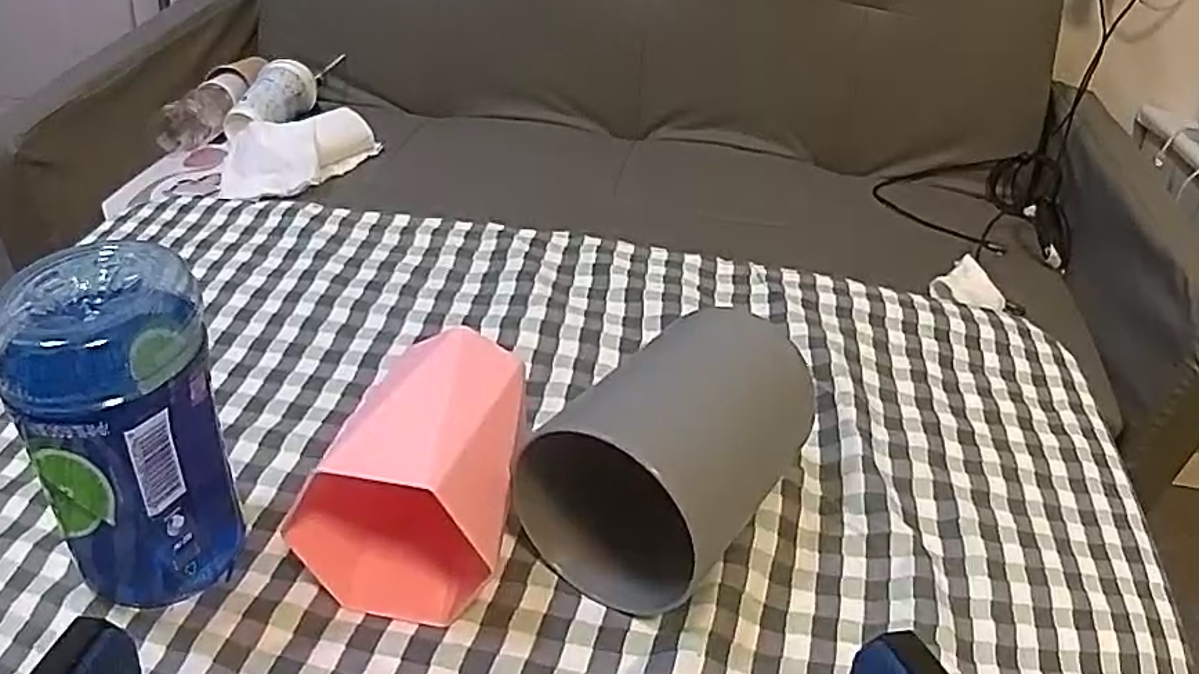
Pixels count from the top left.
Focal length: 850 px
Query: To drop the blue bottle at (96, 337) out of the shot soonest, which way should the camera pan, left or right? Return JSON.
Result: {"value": "right"}
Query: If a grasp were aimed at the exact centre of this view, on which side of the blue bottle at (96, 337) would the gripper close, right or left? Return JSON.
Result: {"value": "right"}
